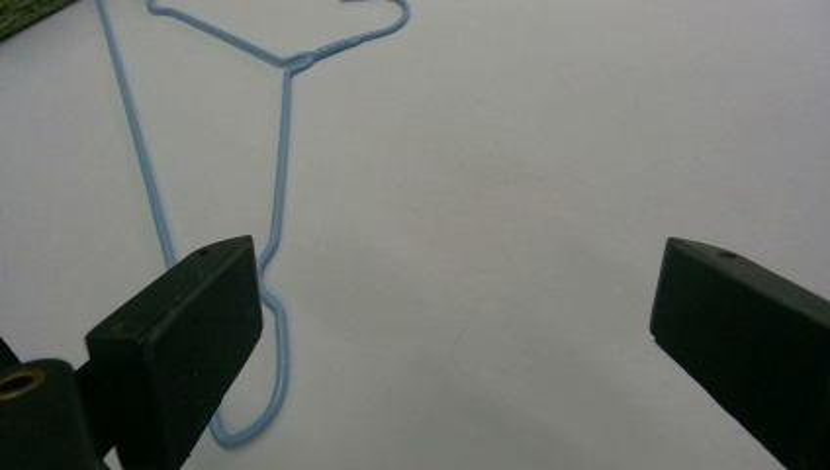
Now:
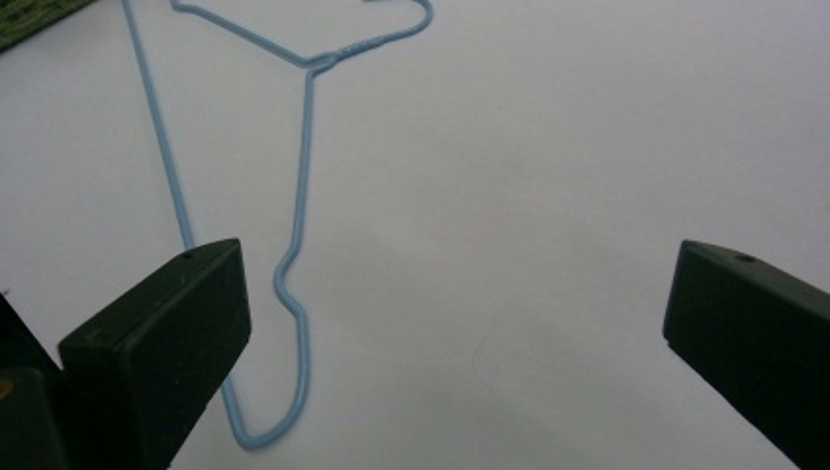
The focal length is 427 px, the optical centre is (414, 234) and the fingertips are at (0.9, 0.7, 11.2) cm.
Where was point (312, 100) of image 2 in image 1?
[290, 99]
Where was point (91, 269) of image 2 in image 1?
[66, 271]
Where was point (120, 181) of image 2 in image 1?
[95, 183]
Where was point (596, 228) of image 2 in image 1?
[576, 221]
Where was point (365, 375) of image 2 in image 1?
[344, 368]
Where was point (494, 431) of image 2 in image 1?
[475, 421]
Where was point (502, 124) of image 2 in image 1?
[480, 120]
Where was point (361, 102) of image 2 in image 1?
[339, 101]
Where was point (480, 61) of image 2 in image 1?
[457, 59]
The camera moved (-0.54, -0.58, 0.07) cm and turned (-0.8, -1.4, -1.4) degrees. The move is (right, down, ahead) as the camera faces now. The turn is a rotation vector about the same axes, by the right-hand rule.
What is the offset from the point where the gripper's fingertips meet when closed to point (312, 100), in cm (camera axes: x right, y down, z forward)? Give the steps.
Same point in image 1: (290, 99)
Lens distortion: small, but the point shifts too little to triangulate reliably
Estimated depth ≈ 26.3 cm
Right of the camera = (x − centre x) × depth / focal length = (312 − 414) × 26.3 / 427 = -6.3 cm
Down from the camera = (y − centre y) × depth / focal length = (100 − 234) × 26.3 / 427 = -8.3 cm
Offset = (right, down, depth) − fingertips = (-6.3, -8.3, 26.3) − (0.9, 0.7, 11.2) = (-7.2, -9.0, 15.1) cm
Would the fingertips close on that exact spot? no
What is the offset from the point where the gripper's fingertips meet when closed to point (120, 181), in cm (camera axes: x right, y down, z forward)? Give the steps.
Same point in image 1: (95, 183)
Lens distortion: small, but the point shifts too little to triangulate reliably
Estimated depth ≈ 24.7 cm
Right of the camera ≈ -17.2 cm
Down from the camera ≈ -3.1 cm
Offset = (right, down, depth) − fingertips = (-17.2, -3.1, 24.7) − (0.9, 0.7, 11.2) = (-18.1, -3.8, 13.5) cm
Would the fingertips close on that exact spot? no
